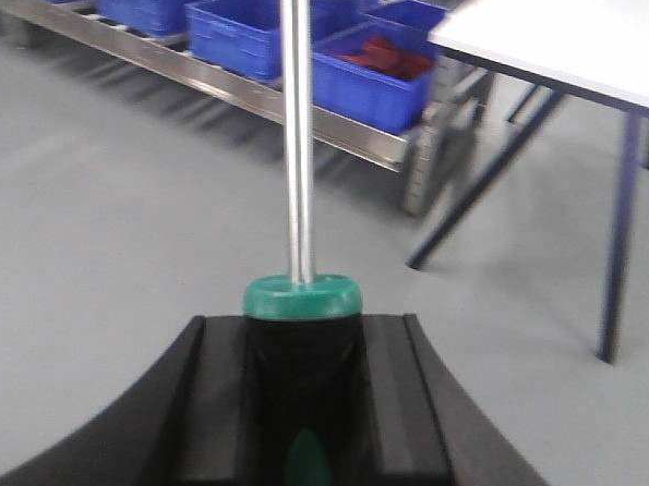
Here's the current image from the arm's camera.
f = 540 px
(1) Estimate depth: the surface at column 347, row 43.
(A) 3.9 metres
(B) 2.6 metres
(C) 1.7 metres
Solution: C
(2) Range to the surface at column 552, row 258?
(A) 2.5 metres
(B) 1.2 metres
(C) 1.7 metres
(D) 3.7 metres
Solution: C
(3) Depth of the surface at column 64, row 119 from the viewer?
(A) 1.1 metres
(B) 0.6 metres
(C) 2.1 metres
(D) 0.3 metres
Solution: C
